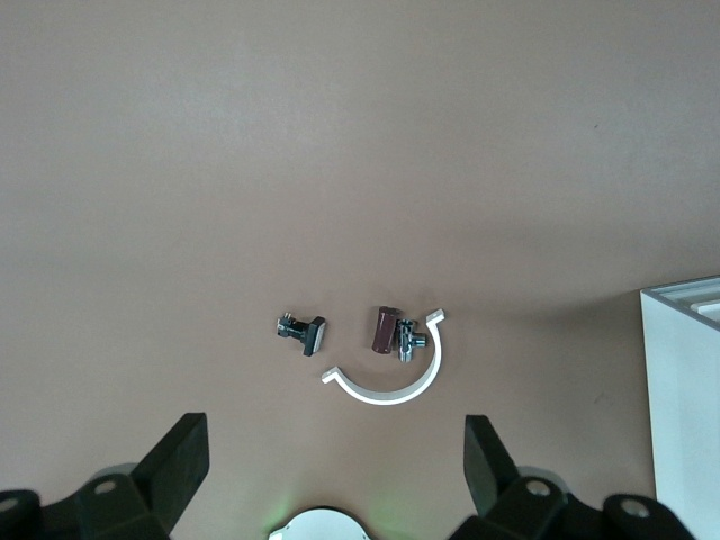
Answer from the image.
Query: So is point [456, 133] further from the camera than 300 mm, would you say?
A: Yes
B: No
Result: A: Yes
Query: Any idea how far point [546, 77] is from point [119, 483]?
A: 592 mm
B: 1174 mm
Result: A: 592 mm
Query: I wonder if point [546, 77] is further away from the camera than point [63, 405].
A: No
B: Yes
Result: A: No
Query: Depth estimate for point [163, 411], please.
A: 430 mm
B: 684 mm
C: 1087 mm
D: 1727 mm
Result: B: 684 mm
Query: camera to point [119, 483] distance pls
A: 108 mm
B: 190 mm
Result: A: 108 mm
